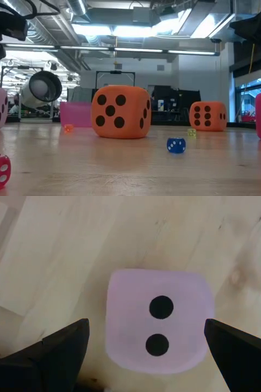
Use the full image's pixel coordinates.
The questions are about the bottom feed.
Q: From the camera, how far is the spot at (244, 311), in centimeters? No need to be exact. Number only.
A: 22
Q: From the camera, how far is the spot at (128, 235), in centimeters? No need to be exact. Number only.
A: 20
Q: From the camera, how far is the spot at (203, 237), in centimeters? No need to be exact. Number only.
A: 21
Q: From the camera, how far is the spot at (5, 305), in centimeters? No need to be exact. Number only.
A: 20
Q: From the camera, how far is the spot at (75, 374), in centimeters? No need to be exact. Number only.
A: 9
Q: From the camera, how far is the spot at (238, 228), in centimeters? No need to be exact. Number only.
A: 21
